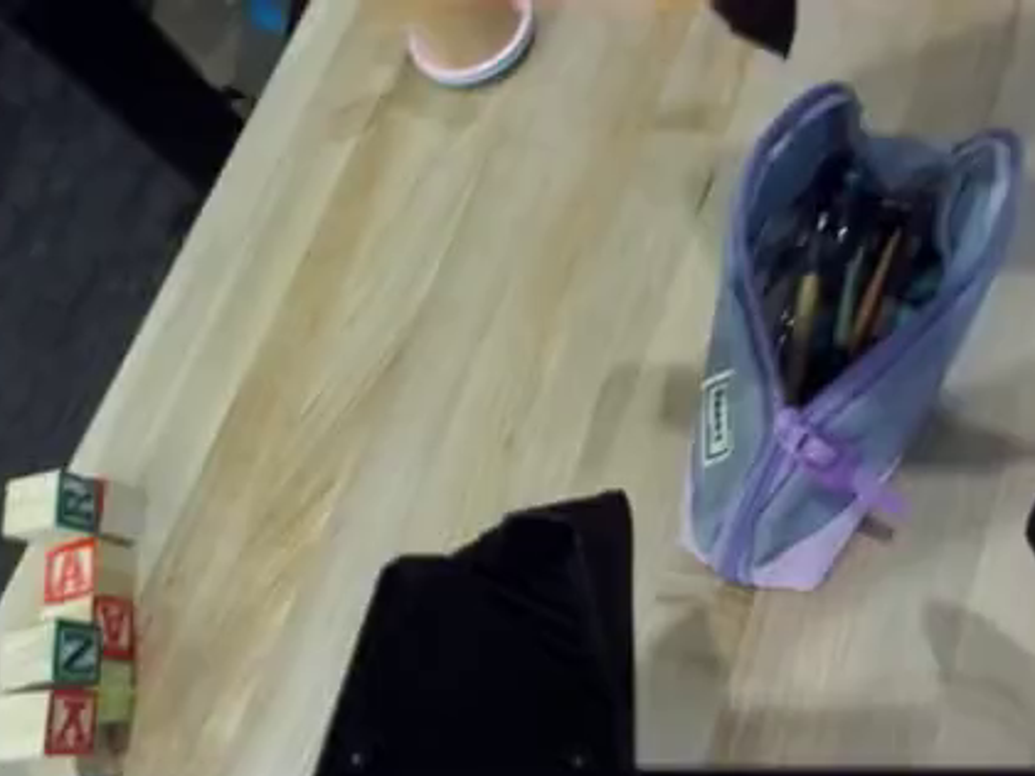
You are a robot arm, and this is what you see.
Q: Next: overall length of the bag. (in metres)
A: Approx. 0.220 m
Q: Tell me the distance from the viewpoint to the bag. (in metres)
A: Approx. 0.348 m
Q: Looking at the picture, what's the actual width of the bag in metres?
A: Approx. 0.100 m
